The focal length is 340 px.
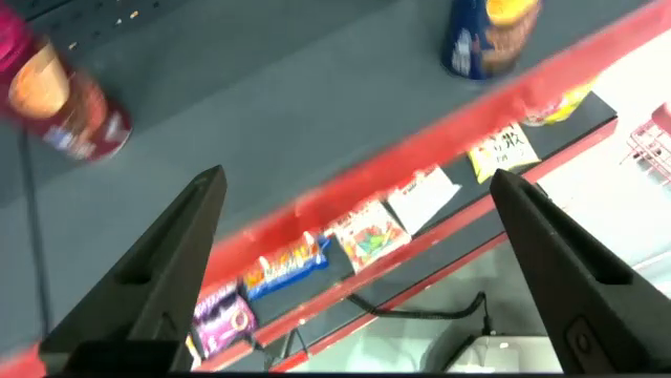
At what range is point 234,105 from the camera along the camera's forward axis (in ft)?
1.092

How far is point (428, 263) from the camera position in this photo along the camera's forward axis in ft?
3.478

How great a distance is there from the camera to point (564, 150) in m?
0.718

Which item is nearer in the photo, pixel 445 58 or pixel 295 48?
pixel 445 58

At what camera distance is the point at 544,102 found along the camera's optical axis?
0.316 m

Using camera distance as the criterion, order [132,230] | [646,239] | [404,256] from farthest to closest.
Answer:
[646,239] > [404,256] > [132,230]

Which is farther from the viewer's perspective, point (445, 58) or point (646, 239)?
point (646, 239)

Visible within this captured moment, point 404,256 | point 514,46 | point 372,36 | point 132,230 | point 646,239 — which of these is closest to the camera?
point 514,46

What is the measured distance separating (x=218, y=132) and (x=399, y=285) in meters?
0.852

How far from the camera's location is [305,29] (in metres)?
0.354

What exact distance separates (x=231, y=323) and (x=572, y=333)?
66.1 centimetres

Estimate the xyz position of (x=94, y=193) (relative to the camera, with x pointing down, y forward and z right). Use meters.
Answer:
(-0.006, 0.323, -0.229)

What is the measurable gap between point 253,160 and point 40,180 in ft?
0.736

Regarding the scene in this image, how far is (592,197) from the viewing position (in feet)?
3.740

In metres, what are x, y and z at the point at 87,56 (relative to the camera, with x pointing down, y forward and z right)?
(-0.165, 0.391, -0.286)

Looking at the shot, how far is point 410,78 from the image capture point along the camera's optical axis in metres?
0.312

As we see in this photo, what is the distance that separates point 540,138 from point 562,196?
0.474 meters

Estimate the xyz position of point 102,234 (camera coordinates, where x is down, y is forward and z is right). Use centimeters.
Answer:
(3.1, 30.5, -20.9)

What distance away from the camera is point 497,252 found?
111.0 cm

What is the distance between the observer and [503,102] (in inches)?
11.65

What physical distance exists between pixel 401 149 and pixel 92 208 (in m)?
0.287

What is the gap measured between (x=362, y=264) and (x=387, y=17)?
0.454 metres

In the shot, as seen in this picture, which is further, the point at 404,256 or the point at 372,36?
the point at 404,256
